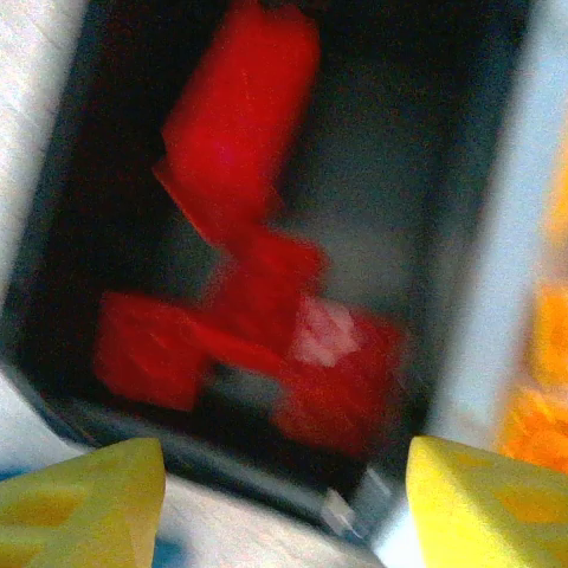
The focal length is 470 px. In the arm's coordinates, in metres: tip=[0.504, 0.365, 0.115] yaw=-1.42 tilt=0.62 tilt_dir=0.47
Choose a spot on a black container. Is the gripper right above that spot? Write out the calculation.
Black container: pixel (52, 225)
Spot straight below the gripper: (327, 414)
Gap right in the image ≈ -0.071 m
Gap up in the image ≈ 0.058 m
Image right, in the arm's axes = (cos(yaw), sin(yaw)) = (cos(-1.42), sin(-1.42)) = (0.150, -0.989)
Image up, in the arm's axes = (-sin(yaw), cos(yaw)) = (0.989, 0.150)
Move = gap right · image right + gap up · image up = -0.071 · (0.150, -0.989) + 0.058 · (0.989, 0.150) = (0.047, 0.079) m
Goal = tip + move = (0.504, 0.365) + (0.047, 0.079) = (0.551, 0.444) m
Distance to move = √(0.047² + 0.079²) = 0.092 m
Lined up (within 0.02 m)? 0.092 ≥ 0.02, so no
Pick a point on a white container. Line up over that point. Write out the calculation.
White container: pixel (514, 237)
Spot straight below the gripper: (327, 414)
Gap right in the image ≈ 0.048 m
Gap up in the image ≈ 0.045 m
Image right, in the arm's axes = (cos(yaw), sin(yaw)) = (cos(-1.42), sin(-1.42)) = (0.150, -0.989)
Image up, in the arm's axes = (-sin(yaw), cos(yaw)) = (0.989, 0.150)
Move = gap right · image right + gap up · image up = 0.048 · (0.150, -0.989) + 0.045 · (0.989, 0.150) = (0.052, -0.041) m
Goal = tip + move = (0.504, 0.365) + (0.052, -0.041) = (0.556, 0.324) m
Distance to move = √(0.052² + (-0.041)²) = 0.066 m
Lined up before the move (within 0.02 m)? 0.066 ≥ 0.02, so no
